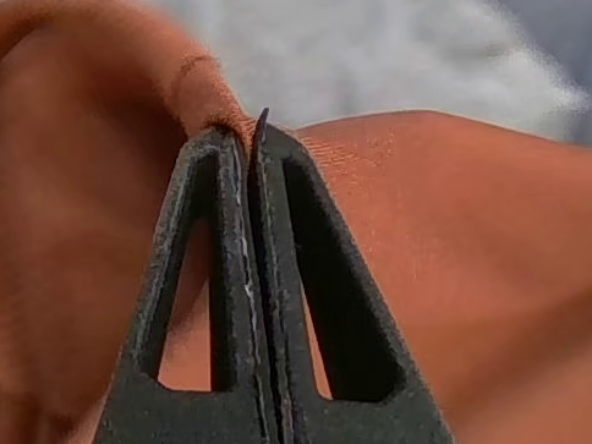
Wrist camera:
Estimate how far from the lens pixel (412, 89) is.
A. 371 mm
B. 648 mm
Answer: A
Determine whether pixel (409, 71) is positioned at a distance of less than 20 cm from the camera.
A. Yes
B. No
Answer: B
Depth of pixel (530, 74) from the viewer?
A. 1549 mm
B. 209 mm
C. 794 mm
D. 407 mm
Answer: D
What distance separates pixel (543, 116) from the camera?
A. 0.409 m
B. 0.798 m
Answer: A
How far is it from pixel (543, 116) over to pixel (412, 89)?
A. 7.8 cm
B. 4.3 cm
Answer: A
